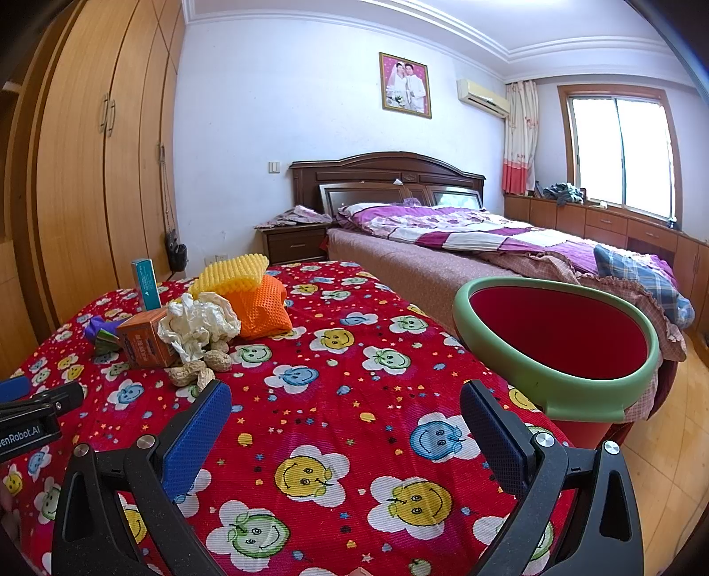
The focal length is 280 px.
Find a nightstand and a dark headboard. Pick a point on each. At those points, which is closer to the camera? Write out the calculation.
Nightstand: at (293, 242), depth ~ 174.7 cm
Dark headboard: at (386, 177), depth ~ 218.1 cm
Depths: 174.7 < 218.1
Closer to the camera: nightstand
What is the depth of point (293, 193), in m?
1.96
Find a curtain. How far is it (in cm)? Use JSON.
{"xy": [521, 138], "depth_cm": 240.8}
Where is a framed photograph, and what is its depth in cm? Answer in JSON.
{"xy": [406, 85], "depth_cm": 195.6}
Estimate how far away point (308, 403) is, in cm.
16.7
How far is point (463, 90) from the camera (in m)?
2.08
